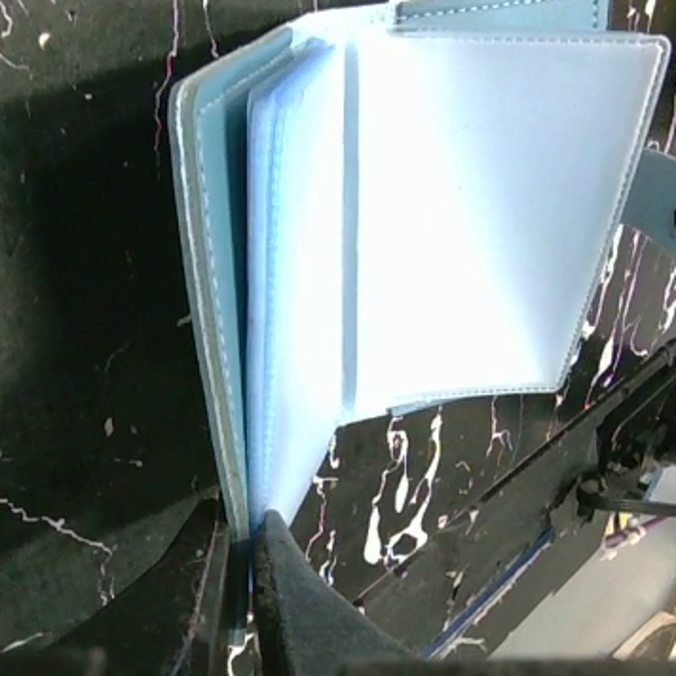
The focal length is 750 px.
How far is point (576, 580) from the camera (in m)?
0.47
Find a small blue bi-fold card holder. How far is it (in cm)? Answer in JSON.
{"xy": [409, 179], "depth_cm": 16.4}
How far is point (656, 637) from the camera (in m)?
0.73
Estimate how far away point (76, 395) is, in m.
0.14
